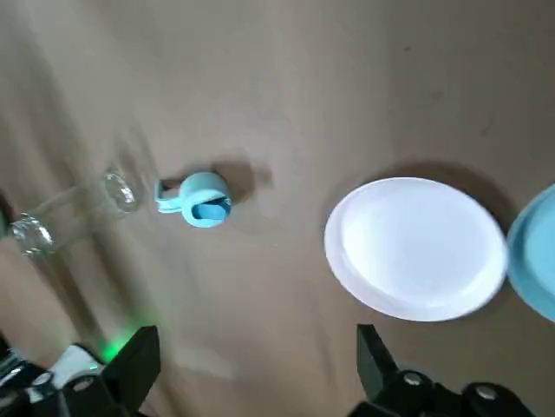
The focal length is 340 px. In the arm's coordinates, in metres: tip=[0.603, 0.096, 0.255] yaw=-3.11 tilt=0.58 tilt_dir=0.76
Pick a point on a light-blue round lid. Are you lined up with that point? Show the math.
Light-blue round lid: at (531, 238)
Going straight down, the gripper lands at: (374, 160)
Gap right in the image ≈ 0.154 m
Gap up in the image ≈ -0.052 m
Image right, in the arm's axes = (cos(yaw), sin(yaw)) = (cos(-3.11), sin(-3.11)) = (-1.000, -0.032)
Image up, in the arm's axes = (-sin(yaw), cos(yaw)) = (0.032, -1.000)
Move = gap right × image right + gap up × image up = 0.154 × (-1.000, -0.032) + (-0.052) × (0.032, -1.000) = (-0.156, 0.047) m
Goal = tip + move = (0.603, 0.096) + (-0.156, 0.047) = (0.447, 0.143) m
Distance to move = √((-0.156)² + 0.047²) = 0.163 m
Lined up (within 0.02 m)? 0.163 ≥ 0.02, so no
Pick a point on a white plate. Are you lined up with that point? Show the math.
White plate: at (413, 247)
Going straight down, the gripper lands at: (374, 160)
Gap right in the image ≈ 0.054 m
Gap up in the image ≈ -0.092 m
Image right, in the arm's axes = (cos(yaw), sin(yaw)) = (cos(-3.11), sin(-3.11)) = (-1.000, -0.032)
Image up, in the arm's axes = (-sin(yaw), cos(yaw)) = (0.032, -1.000)
Move = gap right × image right + gap up × image up = 0.054 × (-1.000, -0.032) + (-0.092) × (0.032, -1.000) = (-0.057, 0.090) m
Goal = tip + move = (0.603, 0.096) + (-0.057, 0.090) = (0.546, 0.186) m
Distance to move = √((-0.057)² + 0.090²) = 0.107 m
Lined up (within 0.02 m)? 0.107 ≥ 0.02, so no
